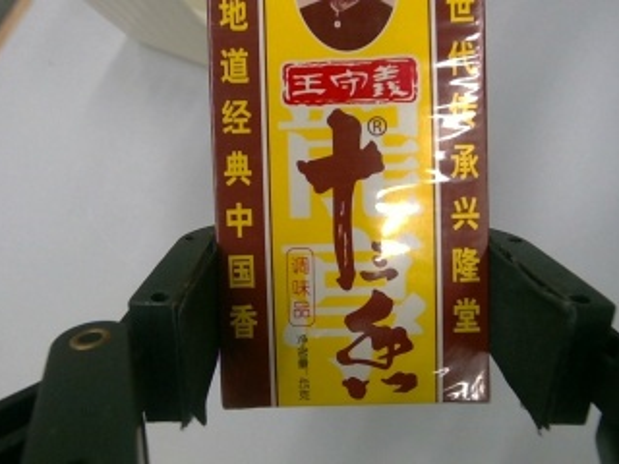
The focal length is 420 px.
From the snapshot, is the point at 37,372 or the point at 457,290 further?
the point at 37,372

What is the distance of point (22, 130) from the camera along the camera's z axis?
279 mm

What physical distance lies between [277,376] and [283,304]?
0.01m

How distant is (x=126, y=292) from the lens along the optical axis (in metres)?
0.22

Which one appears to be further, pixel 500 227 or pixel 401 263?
pixel 500 227

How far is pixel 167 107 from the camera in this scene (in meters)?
0.24

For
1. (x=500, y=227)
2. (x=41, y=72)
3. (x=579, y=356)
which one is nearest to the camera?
(x=579, y=356)

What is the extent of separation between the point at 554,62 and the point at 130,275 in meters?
0.22

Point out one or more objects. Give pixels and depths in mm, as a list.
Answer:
- spice box [349, 203]: 80 mm

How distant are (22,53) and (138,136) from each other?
14.7cm

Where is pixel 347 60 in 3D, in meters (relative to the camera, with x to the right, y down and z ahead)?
(0.007, -0.032, 0.079)

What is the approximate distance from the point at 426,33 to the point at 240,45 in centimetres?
3.5

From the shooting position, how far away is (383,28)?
79mm

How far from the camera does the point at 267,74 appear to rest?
0.08 metres

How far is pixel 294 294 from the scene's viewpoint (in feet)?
0.27

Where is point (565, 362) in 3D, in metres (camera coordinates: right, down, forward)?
(0.039, 0.020, 0.063)

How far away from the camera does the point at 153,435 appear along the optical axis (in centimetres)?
18.9

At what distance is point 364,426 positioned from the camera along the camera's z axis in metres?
0.16
